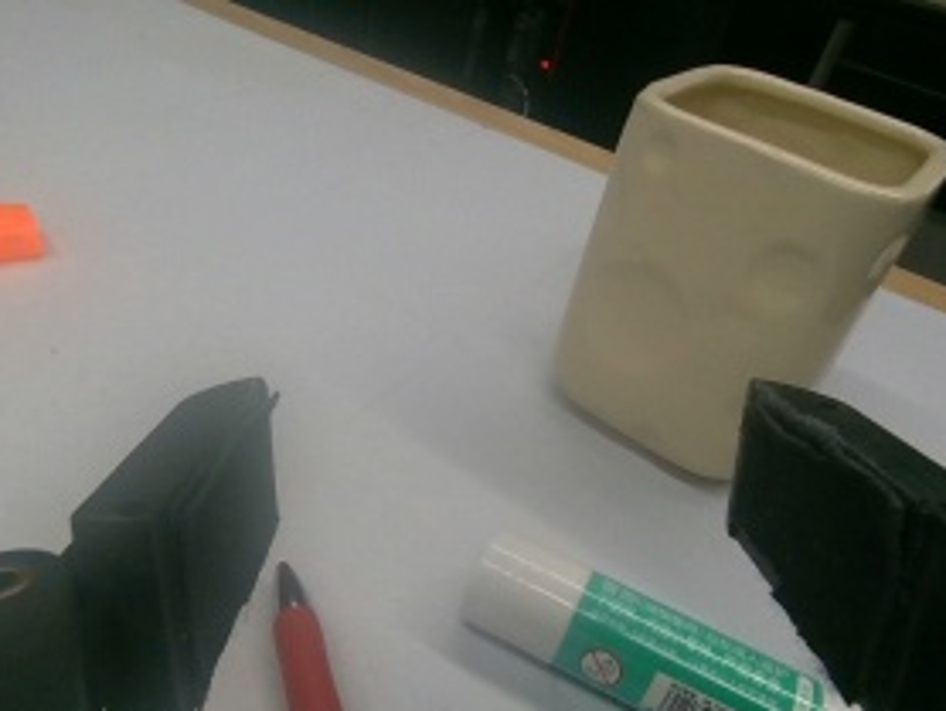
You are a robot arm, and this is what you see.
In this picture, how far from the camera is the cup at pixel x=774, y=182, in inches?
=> 7.5in.
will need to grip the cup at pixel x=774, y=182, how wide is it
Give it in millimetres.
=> 78mm.
